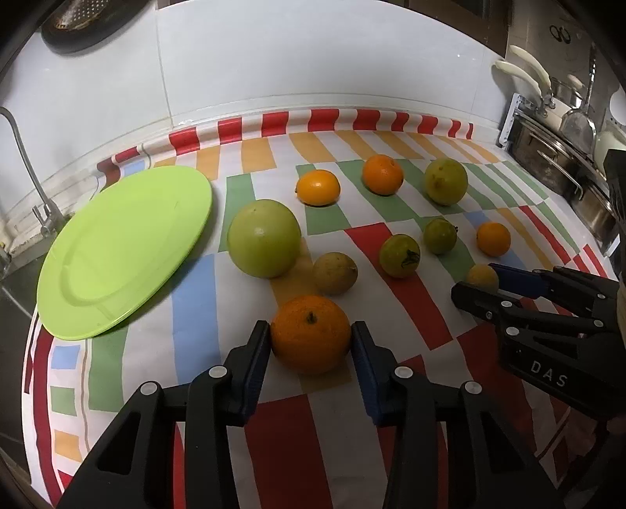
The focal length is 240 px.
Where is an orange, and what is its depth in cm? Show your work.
Location: (309, 329)
Edge pixels: (271, 334), (350, 334)
Apparent size = 350 - 271 = 79 px
True size ≈ 3.7 cm
Distance from the camera = focal length * true size / apparent size = 240 * 3.7 / 79 = 11.2 cm
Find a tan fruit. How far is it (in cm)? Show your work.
Location: (335, 271)
Edge pixels: (313, 273), (357, 273)
Apparent size = 357 - 313 = 44 px
True size ≈ 2.7 cm
Distance from the camera = focal length * true size / apparent size = 240 * 2.7 / 44 = 14.7 cm
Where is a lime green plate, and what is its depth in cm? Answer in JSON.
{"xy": [125, 244], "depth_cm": 17.4}
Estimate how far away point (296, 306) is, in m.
0.111
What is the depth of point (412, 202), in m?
0.221
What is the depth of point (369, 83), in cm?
30.3
